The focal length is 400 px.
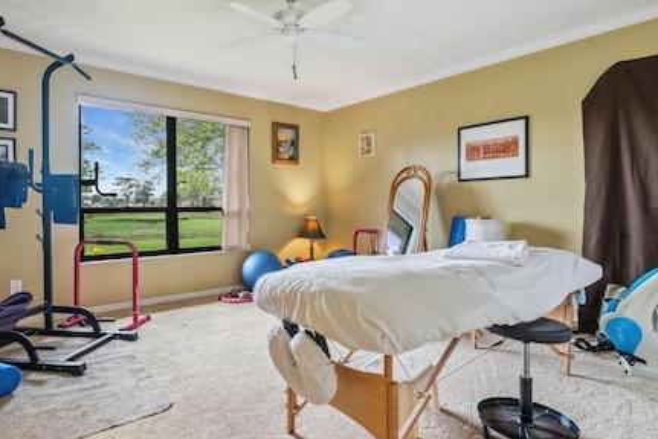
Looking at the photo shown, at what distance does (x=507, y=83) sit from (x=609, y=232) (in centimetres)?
153

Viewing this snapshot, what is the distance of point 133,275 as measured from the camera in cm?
352

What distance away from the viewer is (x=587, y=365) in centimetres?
277

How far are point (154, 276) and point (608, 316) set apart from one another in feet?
12.5

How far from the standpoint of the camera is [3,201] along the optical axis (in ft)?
7.03

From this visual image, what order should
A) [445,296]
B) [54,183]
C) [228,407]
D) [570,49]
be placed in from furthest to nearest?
[570,49] → [54,183] → [228,407] → [445,296]

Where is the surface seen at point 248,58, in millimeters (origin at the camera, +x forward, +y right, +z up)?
(3659, -775, 1522)

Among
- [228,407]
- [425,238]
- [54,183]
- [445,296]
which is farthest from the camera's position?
[425,238]

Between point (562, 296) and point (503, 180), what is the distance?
1.88 metres

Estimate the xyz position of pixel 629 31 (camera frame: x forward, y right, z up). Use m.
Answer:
(3.16, 2.21, 1.41)

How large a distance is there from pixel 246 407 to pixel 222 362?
65 centimetres

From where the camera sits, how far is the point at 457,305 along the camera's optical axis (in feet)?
5.17

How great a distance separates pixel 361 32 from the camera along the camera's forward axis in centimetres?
319

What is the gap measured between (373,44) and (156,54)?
1941 mm

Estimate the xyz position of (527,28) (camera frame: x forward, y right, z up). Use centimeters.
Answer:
(326, 154, 152)

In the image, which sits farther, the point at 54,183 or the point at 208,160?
the point at 208,160

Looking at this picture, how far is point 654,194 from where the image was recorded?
10.1 feet

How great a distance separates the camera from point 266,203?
194 inches

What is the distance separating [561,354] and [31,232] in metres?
4.12

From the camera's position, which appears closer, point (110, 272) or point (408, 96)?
point (110, 272)

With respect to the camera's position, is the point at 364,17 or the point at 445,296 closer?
the point at 445,296

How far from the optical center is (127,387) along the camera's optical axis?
2.23 m

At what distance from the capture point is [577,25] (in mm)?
3247
